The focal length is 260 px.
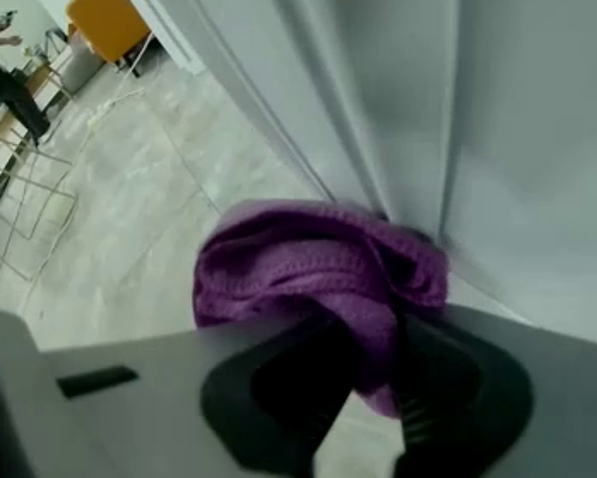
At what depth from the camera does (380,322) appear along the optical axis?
0.098 metres

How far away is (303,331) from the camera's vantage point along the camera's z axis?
87mm

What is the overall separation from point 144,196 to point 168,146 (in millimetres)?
164

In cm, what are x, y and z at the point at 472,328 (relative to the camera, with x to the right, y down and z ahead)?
(5.4, 3.3, 7.4)

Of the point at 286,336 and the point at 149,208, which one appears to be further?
the point at 149,208

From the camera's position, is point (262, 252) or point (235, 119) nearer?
point (262, 252)

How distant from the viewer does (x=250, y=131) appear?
60.7cm

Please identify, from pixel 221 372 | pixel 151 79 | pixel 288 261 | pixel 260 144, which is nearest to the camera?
pixel 221 372

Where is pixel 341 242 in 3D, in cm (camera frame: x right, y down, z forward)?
(1.7, 0.2, 10.4)

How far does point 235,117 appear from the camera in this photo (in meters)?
0.654

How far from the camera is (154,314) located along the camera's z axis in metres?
0.563

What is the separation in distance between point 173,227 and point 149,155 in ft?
1.109

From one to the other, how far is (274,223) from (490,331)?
8.9 centimetres

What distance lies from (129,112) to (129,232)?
685 mm

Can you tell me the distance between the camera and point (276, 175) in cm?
52.4

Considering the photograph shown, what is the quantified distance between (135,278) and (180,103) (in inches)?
23.07

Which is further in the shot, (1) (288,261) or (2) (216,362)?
(1) (288,261)

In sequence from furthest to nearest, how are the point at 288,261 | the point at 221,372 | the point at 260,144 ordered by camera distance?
the point at 260,144 > the point at 288,261 > the point at 221,372

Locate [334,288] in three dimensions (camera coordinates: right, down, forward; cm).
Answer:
(1.3, 1.9, 10.0)

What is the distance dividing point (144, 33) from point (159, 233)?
3.617 feet

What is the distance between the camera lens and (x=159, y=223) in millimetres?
642

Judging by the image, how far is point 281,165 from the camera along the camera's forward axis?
1.730 ft

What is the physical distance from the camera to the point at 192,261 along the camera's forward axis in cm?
55.5
